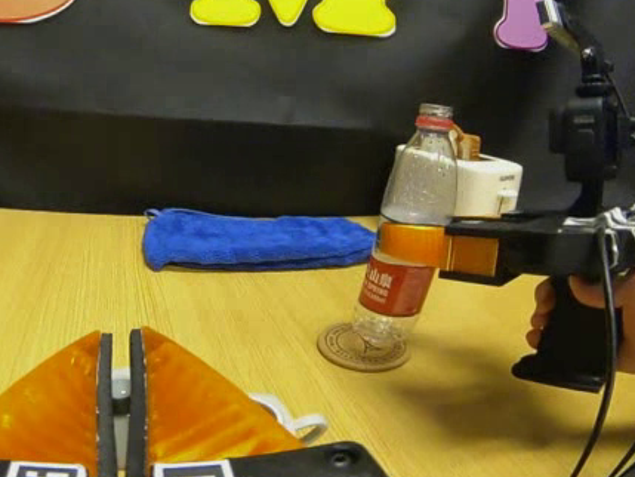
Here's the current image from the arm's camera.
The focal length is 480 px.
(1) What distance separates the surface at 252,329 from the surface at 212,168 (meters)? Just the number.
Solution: 0.364
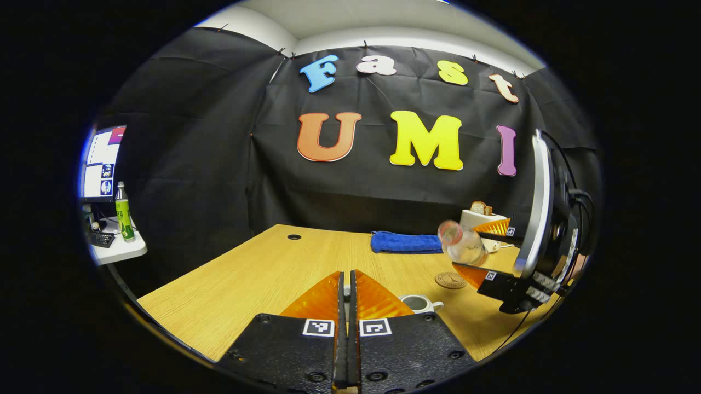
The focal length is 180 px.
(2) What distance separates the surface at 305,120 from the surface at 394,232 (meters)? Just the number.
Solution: 0.744
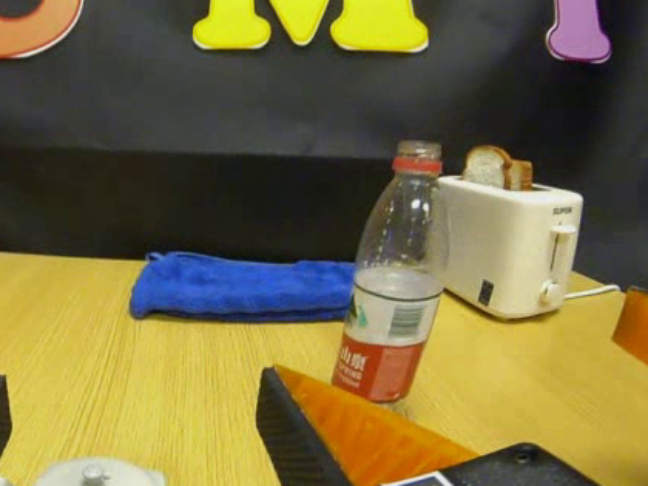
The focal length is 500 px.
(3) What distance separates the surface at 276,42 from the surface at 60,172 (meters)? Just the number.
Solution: 0.377
